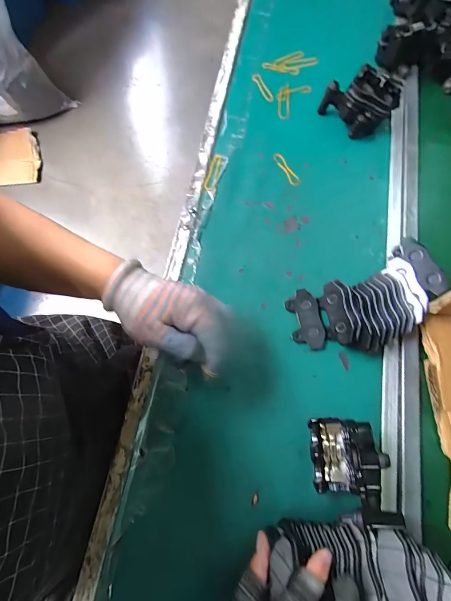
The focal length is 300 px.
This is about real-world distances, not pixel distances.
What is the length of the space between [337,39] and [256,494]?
753 millimetres

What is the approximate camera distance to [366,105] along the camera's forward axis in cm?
44.1

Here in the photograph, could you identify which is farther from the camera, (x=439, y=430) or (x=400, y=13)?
(x=400, y=13)

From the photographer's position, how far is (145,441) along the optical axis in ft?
1.065

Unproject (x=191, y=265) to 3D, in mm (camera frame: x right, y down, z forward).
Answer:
(-45, -45, 392)

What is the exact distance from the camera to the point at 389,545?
27.0 cm

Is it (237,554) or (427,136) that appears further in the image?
(427,136)

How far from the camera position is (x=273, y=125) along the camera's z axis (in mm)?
477

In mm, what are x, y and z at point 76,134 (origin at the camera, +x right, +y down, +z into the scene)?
(-711, -786, 1450)

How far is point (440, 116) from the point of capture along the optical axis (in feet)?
1.639

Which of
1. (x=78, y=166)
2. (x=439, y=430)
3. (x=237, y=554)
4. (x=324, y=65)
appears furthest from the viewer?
(x=78, y=166)

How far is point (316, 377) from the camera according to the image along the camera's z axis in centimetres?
35.3

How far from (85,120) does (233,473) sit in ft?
5.657

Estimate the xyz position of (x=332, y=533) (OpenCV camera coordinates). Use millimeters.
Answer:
(99, 216, 274)

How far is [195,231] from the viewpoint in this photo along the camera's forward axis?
0.408 m

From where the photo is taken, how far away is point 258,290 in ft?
1.256

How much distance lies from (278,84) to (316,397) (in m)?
0.494

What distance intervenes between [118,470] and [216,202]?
0.353 meters

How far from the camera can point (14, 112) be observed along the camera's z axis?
138.6 cm

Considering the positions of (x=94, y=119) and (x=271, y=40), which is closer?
(x=271, y=40)

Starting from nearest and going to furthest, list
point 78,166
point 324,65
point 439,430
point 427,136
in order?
point 439,430 → point 427,136 → point 324,65 → point 78,166

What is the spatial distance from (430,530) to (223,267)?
0.362 m

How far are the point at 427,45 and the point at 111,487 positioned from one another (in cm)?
78.0
